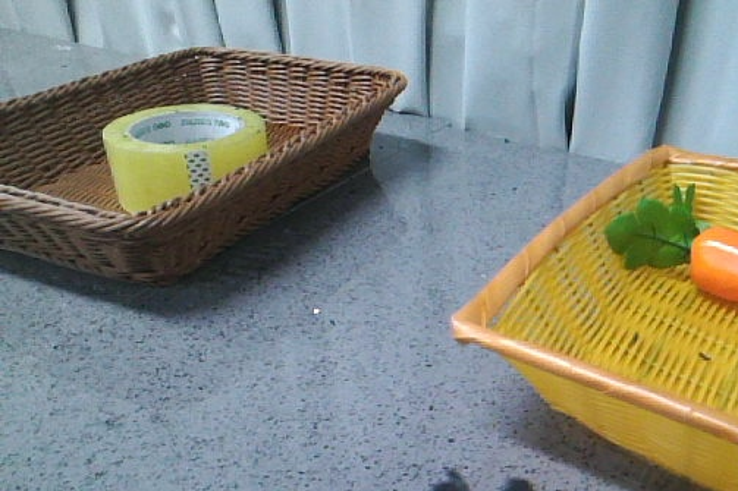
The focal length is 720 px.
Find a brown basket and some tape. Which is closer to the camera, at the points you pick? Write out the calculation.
Brown basket: at (63, 219), depth ≈ 39.3 cm
Tape: at (170, 150), depth ≈ 47.3 cm
Comparison: 39.3 < 47.3
Closer: brown basket
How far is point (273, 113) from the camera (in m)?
0.688
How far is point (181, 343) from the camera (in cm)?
40.9
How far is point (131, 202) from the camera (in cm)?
49.7
